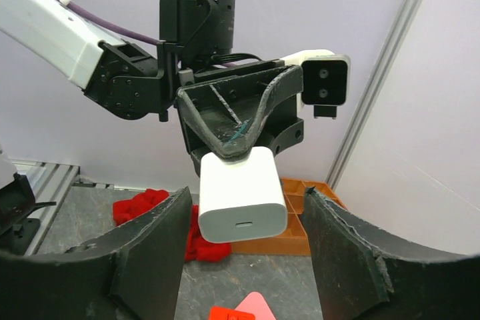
Guess how far the plug is from the lens. Report lengths in cm.
13.5
